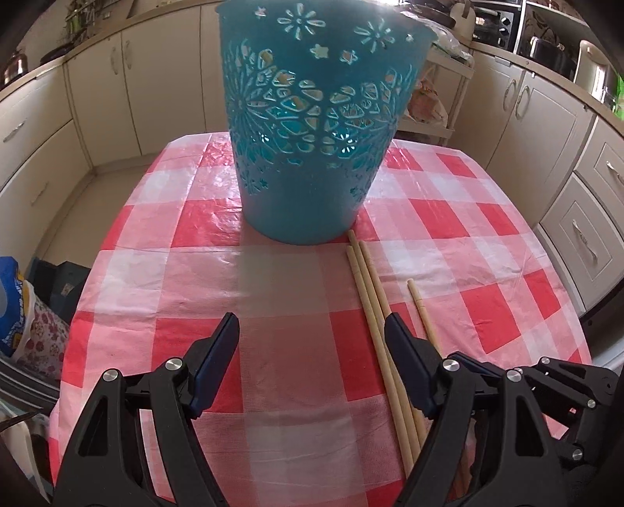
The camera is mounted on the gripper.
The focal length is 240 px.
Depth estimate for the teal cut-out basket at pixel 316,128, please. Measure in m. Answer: Approx. 0.101 metres
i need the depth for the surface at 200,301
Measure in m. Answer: Approx. 0.139 metres
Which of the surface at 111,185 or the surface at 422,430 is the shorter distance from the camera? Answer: The surface at 422,430
